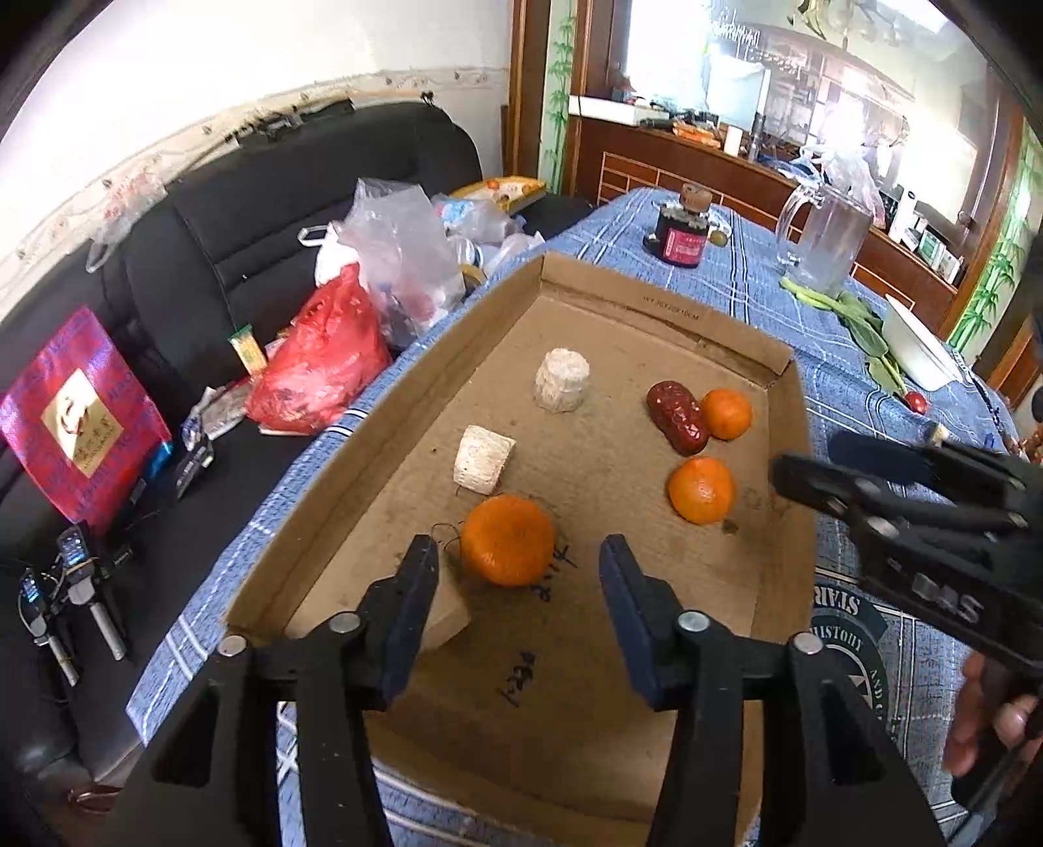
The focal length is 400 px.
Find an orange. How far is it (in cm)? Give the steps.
Pixel: (505, 536)
Edges: (469, 514), (547, 564)
Span in pixels = √((547 - 469)² + (564 - 514)²) = 93 px
Physical span ≈ 3.5 cm
Distance from the camera = focal length · physical span / span in pixels = 400 · 3.5 / 93 = 15.1 cm
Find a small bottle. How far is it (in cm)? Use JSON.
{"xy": [682, 227], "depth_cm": 34.5}
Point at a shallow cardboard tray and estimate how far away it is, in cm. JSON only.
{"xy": [552, 748], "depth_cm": 11.9}
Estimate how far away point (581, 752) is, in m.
0.118
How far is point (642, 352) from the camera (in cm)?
26.7
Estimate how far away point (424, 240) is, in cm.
62.7
